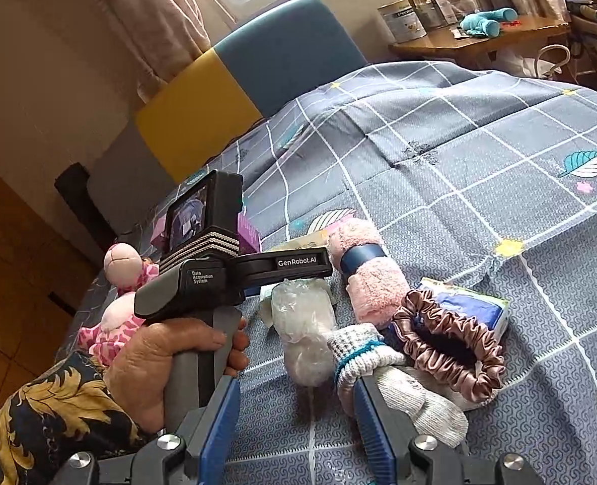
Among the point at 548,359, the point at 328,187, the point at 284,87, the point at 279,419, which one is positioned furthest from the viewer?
the point at 284,87

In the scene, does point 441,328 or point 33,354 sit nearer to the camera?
point 441,328

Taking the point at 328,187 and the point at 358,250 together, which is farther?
the point at 328,187

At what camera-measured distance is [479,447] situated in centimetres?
12.9

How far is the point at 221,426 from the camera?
0.261 feet

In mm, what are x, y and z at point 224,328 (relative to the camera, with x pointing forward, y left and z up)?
(204, 52, -59)

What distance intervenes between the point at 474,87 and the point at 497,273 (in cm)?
40.7

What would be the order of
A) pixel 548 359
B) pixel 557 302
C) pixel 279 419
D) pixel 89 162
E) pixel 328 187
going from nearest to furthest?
pixel 548 359 < pixel 557 302 < pixel 279 419 < pixel 328 187 < pixel 89 162

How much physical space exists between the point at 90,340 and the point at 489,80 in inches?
32.71

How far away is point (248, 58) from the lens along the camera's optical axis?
836 millimetres

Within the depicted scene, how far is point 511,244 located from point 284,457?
0.26m

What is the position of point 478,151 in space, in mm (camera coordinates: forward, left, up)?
(328, -220, 123)

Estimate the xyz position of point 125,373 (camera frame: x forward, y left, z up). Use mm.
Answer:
(168, 116, -82)

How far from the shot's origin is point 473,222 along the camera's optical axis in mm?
260

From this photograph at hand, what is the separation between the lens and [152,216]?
874mm

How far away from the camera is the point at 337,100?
575 millimetres

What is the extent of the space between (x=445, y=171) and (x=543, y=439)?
0.984ft

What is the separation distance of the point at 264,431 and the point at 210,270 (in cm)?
14.4

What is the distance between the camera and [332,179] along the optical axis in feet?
1.52

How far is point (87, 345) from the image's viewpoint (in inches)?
15.90

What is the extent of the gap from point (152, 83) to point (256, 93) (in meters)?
0.47

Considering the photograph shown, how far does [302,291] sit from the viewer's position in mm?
236

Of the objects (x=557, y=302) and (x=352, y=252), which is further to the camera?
(x=352, y=252)
